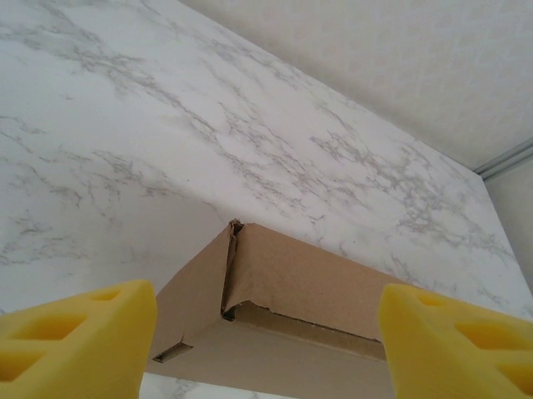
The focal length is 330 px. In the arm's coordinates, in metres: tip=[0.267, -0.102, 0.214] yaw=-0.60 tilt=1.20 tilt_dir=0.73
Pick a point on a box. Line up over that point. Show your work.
Box: pixel (269, 313)
Going straight down, the gripper lands at: (123, 372)
Error right in the picture ≈ 0.022 m
Error up in the picture ≈ 0.007 m
Picture right, in the arm's axes = (cos(yaw), sin(yaw)) = (cos(-0.60), sin(-0.60)) = (0.825, -0.565)
Picture up, in the arm's axes = (-sin(yaw), cos(yaw)) = (0.565, 0.825)
Move = error right × picture right + error up × picture up = 0.022 × (0.825, -0.565) + 0.007 × (0.565, 0.825) = (0.022, -0.007) m
Target = tip + move = (0.267, -0.102) + (0.022, -0.007) = (0.289, -0.109) m
Distance to move = √(0.022² + (-0.007)²) = 0.023 m
Lined up to begin with (within 0.02 m)? 0.023 ≥ 0.02, so no
